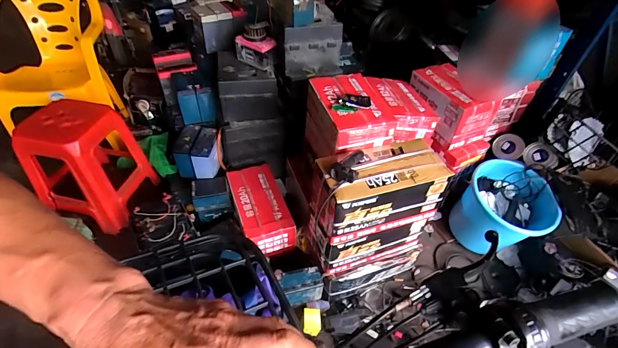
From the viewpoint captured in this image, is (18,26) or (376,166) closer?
(376,166)

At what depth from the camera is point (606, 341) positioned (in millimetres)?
1120

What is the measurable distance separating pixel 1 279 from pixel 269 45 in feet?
3.987

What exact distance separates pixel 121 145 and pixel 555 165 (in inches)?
80.58

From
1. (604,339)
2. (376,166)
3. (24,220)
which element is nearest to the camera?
(24,220)

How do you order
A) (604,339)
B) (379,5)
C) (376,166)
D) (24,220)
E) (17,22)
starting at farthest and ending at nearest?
(379,5) → (17,22) → (604,339) → (376,166) → (24,220)

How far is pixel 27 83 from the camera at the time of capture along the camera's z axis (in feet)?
5.306

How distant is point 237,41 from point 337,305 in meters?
1.127

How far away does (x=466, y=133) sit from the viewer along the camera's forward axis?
1259 millimetres

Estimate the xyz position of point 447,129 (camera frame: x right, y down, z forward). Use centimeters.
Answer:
(53.3, -17.3, 126.2)

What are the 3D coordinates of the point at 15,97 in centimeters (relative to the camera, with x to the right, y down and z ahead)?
(-130.1, -34.2, 145.9)

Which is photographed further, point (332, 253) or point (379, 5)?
point (379, 5)

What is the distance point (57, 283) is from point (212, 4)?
165.8cm

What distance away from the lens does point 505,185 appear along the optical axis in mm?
1354

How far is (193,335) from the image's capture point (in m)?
0.208

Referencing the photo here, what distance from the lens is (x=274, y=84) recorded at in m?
1.316

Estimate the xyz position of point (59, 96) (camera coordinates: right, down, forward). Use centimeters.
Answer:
(-110.5, -34.3, 145.8)

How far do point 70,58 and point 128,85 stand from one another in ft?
0.936

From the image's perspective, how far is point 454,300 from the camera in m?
0.269

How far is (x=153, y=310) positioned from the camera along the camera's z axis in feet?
0.712

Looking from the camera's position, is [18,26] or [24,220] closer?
[24,220]

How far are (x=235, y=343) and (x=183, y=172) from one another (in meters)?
1.369

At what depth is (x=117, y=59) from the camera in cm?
223.2
